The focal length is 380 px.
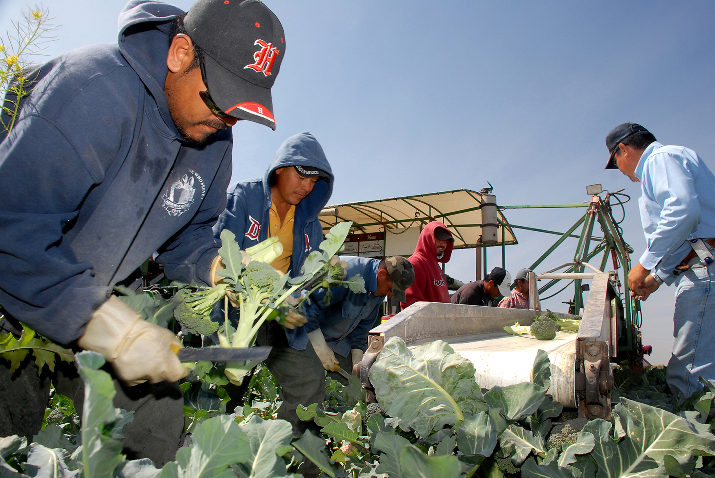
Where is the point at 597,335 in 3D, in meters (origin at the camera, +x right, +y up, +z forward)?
(1.01, -0.40, 1.61)

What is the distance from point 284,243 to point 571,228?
8249 millimetres

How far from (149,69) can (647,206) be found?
3.55m

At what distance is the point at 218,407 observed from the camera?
241 cm

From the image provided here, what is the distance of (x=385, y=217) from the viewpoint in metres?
10.9

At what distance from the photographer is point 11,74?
1464mm

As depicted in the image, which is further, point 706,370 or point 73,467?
point 706,370

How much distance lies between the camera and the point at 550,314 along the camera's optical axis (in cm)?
495

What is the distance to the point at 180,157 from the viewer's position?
72.6 inches

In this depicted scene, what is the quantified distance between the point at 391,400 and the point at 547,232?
10.5 m

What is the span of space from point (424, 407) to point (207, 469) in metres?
0.86

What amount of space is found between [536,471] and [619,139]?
3345mm

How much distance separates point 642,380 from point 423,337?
306 centimetres

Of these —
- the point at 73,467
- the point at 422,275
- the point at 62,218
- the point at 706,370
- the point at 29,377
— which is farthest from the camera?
the point at 422,275

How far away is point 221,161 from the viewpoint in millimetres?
2057

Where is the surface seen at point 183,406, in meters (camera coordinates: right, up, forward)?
(-1.00, -0.97, 2.22)

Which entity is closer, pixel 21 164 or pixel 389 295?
pixel 21 164

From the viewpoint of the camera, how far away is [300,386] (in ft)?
8.65

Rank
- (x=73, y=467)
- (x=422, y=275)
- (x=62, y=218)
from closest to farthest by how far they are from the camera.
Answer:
(x=73, y=467) → (x=62, y=218) → (x=422, y=275)

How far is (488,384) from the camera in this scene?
1.66 m

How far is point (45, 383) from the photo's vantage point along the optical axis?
164 cm

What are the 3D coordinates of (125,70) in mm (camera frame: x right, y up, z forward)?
(-886, 646, 1469)

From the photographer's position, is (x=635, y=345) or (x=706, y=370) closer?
(x=706, y=370)
